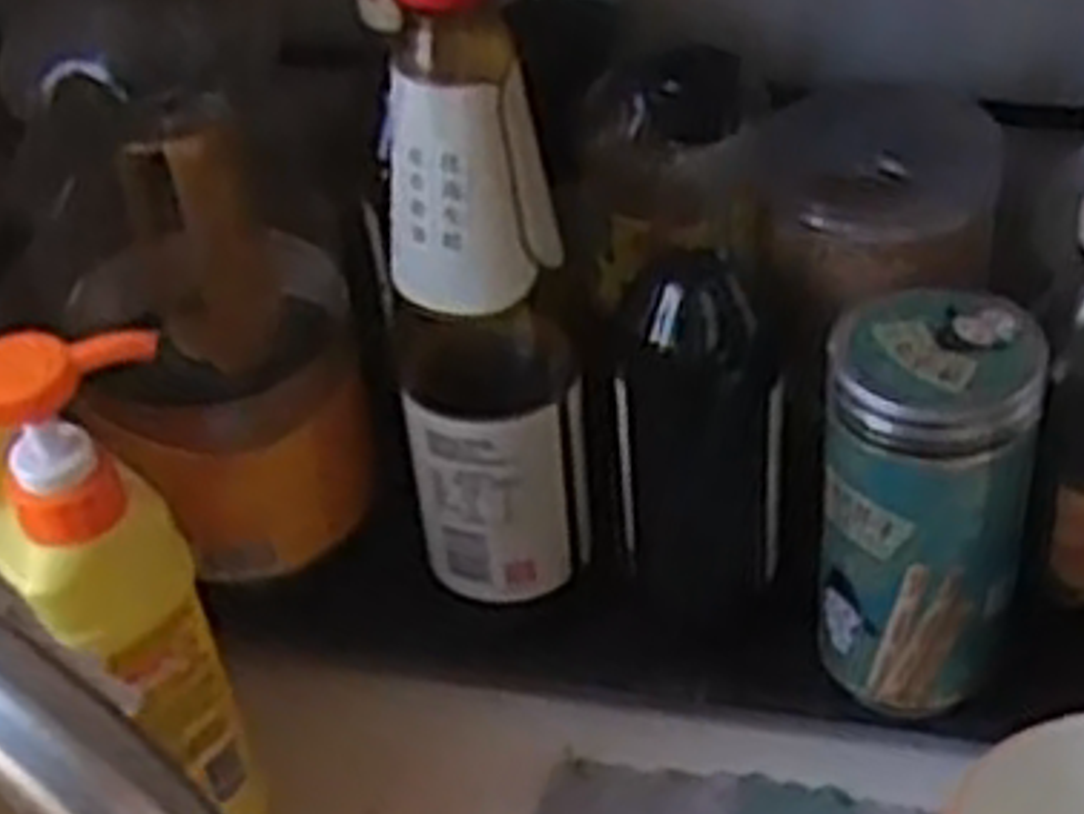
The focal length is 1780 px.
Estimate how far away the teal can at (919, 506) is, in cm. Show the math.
Edge pixels: (943, 289), (916, 723)
Actual span ~ 15.7 cm
Apparent span = sqrt((943 - 916)**2 + (723 - 289)**2) = 435 px
Depth = focal length * actual span / apparent span = 1780 * 15.7 / 435 = 64.2 cm
